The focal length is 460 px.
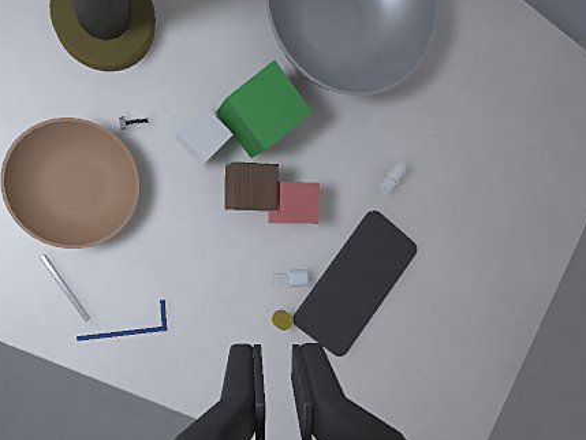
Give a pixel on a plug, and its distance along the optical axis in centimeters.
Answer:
(291, 278), 46.7 centimeters

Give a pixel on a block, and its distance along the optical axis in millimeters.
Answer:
(250, 186), 423 millimeters

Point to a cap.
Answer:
(282, 320)

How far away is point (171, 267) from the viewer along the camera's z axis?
44.1cm

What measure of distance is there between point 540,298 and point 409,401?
8.28 inches

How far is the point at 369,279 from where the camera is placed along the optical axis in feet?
1.65

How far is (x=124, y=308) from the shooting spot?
1.399 ft

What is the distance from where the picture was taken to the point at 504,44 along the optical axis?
56.5cm

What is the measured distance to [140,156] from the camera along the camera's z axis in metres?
0.43

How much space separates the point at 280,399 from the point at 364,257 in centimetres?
17.6

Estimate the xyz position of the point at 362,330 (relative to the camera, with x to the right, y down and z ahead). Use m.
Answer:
(0.075, 0.121, 0.500)

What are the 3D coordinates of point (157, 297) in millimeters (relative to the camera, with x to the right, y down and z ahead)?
(-133, 76, 437)

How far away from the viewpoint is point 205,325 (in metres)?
0.45

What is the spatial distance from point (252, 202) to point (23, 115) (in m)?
0.22

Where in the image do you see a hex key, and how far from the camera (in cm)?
(133, 331), 42.5 cm

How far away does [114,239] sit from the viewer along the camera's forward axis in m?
0.42

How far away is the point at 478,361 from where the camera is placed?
0.56 m

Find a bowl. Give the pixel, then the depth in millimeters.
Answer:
[70,183], 407 millimeters
